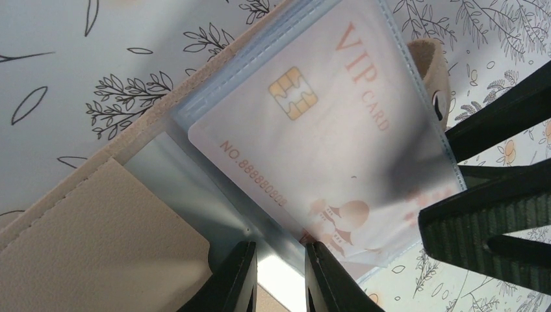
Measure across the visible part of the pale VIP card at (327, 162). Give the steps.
True span ≈ 5.4 cm
Opposite edges: (267, 212), (416, 89)
Span in the image = √((416 − 267)² + (212 − 89)²) = 193 px
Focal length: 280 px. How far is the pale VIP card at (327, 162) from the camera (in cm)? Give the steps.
Distance = focal length × true span / span in the image = 280 × 5.4 / 193 = 7.8 cm
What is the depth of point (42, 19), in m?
0.063
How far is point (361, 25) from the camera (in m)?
0.066
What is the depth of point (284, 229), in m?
0.093
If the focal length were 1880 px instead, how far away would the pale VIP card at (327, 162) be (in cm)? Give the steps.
Distance = focal length × true span / span in the image = 1880 × 5.4 / 193 = 52.6 cm
